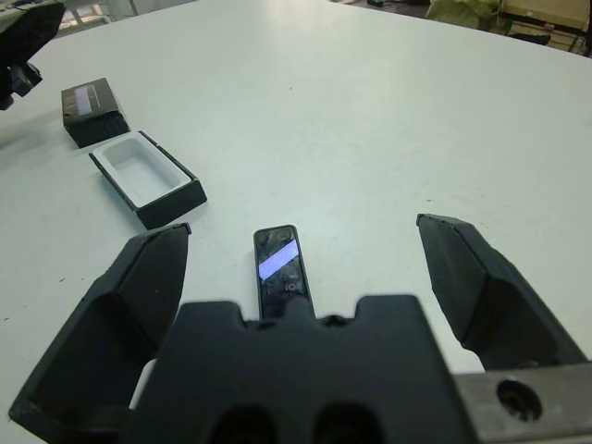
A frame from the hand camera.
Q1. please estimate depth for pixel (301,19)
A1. 54.7 cm

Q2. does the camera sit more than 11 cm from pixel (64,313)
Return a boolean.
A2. true

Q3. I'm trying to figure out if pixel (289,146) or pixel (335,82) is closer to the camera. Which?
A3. pixel (289,146)

